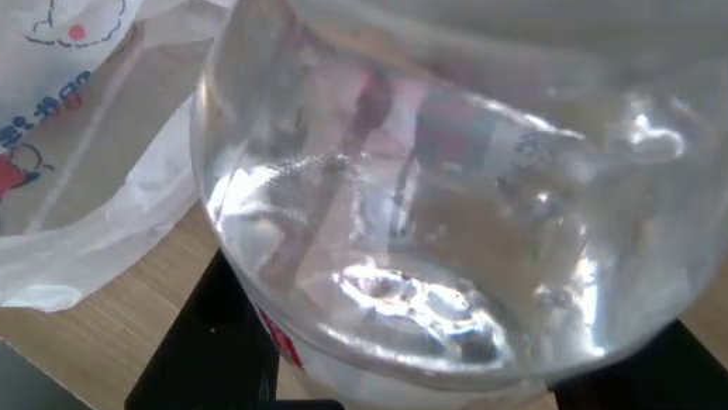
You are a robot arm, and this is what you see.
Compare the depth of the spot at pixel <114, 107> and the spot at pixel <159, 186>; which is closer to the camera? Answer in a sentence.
It looks like the spot at pixel <159, 186> is nearer.
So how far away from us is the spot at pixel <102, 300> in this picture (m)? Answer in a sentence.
The camera is 0.343 meters from the spot at pixel <102, 300>.
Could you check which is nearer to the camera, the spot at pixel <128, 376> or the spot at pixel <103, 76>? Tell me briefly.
The spot at pixel <128, 376>.
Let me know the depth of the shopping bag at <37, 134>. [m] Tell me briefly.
0.388 meters, roughly.
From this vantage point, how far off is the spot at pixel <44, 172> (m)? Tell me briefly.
Around 0.380 meters.
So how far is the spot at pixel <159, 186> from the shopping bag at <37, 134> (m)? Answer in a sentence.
The distance is about 0.170 meters.
